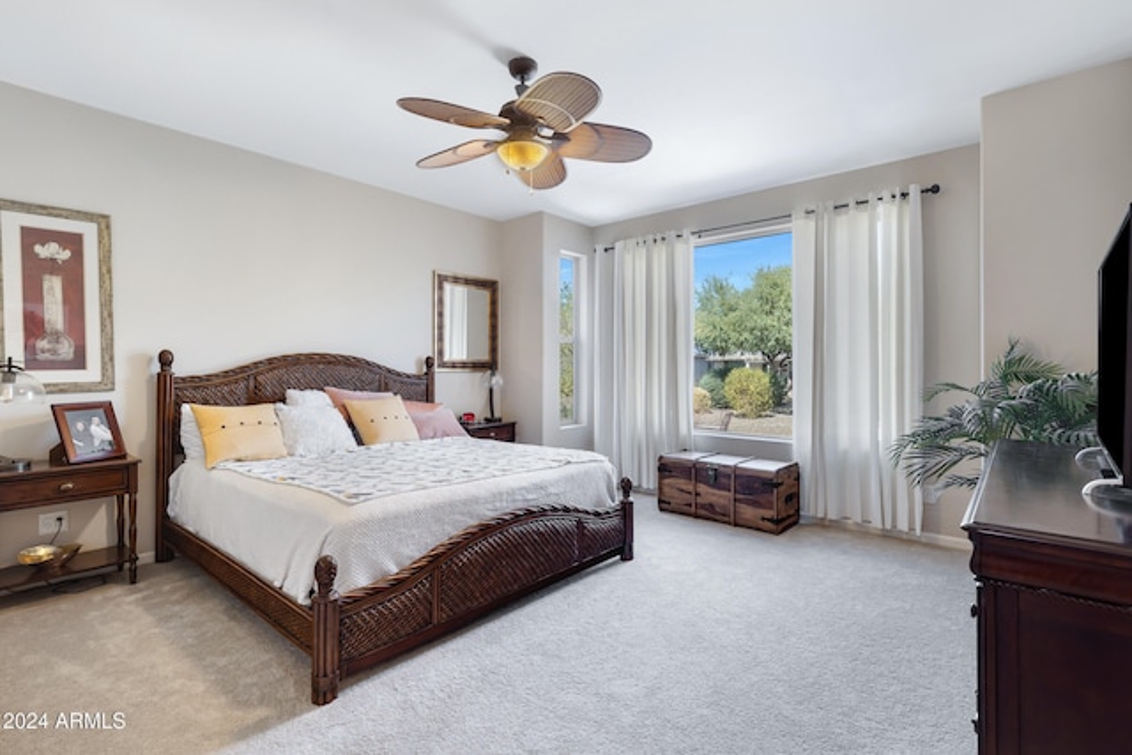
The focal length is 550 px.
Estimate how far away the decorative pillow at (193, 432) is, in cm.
339.7
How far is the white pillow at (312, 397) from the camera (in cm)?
390.2
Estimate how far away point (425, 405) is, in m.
4.445
